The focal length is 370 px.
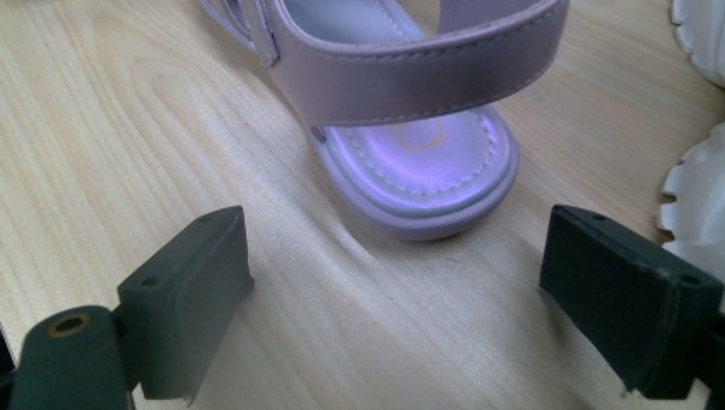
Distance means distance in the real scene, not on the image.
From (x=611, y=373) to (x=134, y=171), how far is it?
0.148 meters

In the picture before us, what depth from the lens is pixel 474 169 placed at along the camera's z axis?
10.1cm

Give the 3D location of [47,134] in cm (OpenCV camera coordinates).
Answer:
(-11.0, -2.5, 12.9)

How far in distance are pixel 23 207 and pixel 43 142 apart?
26mm

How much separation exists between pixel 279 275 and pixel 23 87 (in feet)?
0.422

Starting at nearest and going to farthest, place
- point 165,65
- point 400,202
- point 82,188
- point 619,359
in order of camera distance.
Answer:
point 619,359 → point 400,202 → point 82,188 → point 165,65

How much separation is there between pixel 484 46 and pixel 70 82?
15.4 centimetres

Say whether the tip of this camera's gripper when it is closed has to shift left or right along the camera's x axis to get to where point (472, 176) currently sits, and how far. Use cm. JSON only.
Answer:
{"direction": "right", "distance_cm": 2.1}

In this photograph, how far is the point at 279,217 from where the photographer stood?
0.367ft

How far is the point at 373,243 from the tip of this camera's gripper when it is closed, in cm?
0.9

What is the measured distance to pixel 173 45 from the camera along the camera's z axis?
0.492 ft

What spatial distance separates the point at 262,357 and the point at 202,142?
0.074 m

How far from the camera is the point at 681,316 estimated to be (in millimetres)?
58

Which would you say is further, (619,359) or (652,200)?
(652,200)

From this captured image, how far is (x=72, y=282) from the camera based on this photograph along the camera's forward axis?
103 mm

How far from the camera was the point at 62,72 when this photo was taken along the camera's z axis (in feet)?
0.471

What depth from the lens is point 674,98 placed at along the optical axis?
132 millimetres

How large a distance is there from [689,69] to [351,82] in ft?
0.479

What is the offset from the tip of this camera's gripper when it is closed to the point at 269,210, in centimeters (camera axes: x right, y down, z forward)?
(-3.7, -0.5, 0.0)

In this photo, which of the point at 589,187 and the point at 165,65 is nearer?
the point at 589,187

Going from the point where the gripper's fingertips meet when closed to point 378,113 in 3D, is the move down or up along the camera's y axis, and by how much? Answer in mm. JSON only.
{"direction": "up", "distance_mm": 24}

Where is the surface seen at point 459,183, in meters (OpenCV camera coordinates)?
(0.026, -0.006, 0.100)

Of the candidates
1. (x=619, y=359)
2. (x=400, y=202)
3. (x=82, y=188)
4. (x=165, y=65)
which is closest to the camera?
(x=619, y=359)

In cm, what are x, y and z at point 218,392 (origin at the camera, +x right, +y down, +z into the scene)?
(-3.5, 4.5, 8.9)

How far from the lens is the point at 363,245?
0.107 metres

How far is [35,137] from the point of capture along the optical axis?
0.420 feet

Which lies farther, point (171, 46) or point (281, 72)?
point (171, 46)
